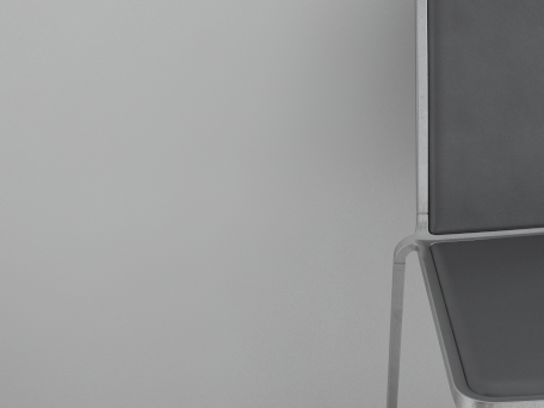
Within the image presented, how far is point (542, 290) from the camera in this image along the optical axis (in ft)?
4.02

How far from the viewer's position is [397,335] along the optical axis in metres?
1.50

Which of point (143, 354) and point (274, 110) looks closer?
point (274, 110)

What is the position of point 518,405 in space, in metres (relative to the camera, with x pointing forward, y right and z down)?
(1.02, 0.24, 0.20)

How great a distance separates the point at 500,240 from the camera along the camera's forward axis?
4.48 feet

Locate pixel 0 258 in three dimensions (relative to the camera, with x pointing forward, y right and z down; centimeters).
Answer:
(163, -40, 8)

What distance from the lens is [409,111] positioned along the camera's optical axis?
154 cm

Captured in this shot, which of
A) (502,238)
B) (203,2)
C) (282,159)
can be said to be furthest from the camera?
(282,159)

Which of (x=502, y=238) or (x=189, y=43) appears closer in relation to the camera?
(x=502, y=238)

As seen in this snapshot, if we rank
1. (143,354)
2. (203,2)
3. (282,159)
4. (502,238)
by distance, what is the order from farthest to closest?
1. (143,354)
2. (282,159)
3. (203,2)
4. (502,238)

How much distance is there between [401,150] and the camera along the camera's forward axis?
61.5 inches

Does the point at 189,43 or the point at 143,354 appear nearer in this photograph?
the point at 189,43

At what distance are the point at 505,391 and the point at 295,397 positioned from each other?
75cm

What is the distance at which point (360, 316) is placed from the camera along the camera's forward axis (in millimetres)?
1679

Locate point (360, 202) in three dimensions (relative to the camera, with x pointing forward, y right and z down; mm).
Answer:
(1596, 134, -3)

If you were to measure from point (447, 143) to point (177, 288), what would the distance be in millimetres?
513

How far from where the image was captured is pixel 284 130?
5.08 ft

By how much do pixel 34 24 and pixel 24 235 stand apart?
0.32 metres

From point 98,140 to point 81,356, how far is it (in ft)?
1.21

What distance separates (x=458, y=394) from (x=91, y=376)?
83 cm

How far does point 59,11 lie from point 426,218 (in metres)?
0.57

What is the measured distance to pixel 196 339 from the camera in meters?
1.69

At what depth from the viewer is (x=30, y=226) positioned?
1607mm
